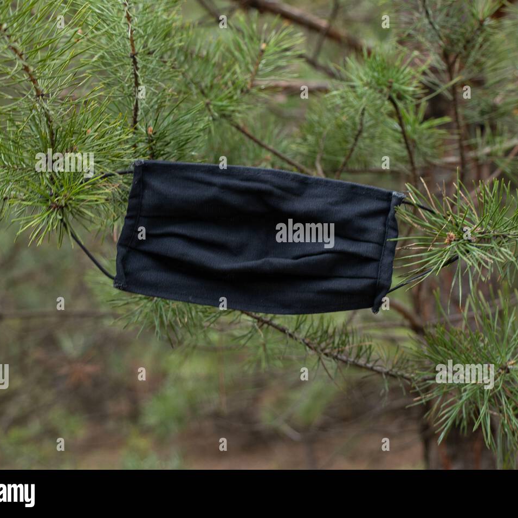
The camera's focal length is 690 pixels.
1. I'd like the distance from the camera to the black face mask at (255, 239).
475 mm
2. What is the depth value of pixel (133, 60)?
468 mm
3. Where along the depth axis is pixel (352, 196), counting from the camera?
470 mm
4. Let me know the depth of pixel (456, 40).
558 mm
